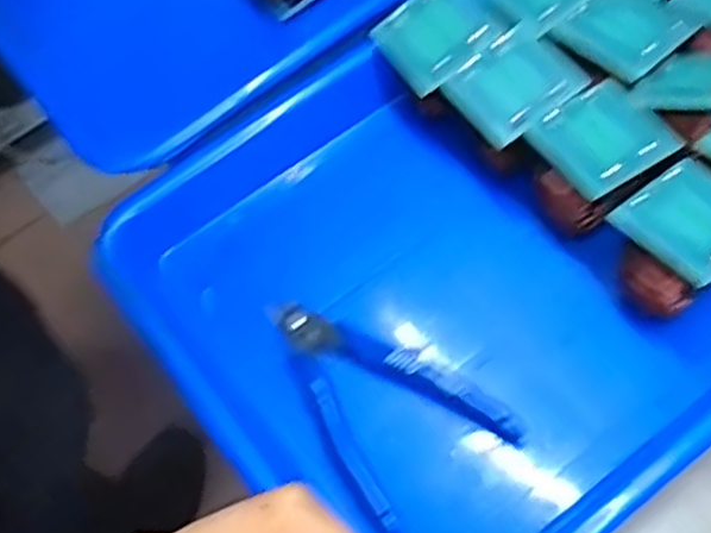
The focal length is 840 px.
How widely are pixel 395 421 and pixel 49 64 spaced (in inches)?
15.60

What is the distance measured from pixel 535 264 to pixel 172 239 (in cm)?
17.2

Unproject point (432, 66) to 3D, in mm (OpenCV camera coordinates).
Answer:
(36, -90, 390)

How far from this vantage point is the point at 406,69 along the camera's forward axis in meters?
0.396

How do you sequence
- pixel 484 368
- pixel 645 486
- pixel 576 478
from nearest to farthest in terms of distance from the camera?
pixel 645 486 → pixel 576 478 → pixel 484 368

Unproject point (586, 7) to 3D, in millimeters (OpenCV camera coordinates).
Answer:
(106, -116, 384)

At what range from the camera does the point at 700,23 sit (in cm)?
36.9

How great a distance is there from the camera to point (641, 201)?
0.322 metres

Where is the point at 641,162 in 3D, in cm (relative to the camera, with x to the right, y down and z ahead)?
(11.7, -4.2, 33.7)

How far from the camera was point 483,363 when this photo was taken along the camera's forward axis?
349 mm

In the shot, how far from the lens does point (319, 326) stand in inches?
14.55

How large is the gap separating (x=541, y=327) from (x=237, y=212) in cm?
15.7

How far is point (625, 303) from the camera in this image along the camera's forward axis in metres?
0.356

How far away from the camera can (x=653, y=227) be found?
315 millimetres

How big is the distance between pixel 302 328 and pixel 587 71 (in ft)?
0.552

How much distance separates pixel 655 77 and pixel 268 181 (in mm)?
187

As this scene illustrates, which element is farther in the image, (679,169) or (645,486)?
(679,169)

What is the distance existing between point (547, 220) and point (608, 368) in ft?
0.248

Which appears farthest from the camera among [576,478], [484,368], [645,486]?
[484,368]

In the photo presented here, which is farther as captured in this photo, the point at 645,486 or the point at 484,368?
the point at 484,368

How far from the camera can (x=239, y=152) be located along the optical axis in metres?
0.413

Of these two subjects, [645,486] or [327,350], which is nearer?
[645,486]

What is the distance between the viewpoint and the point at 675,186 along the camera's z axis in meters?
0.325
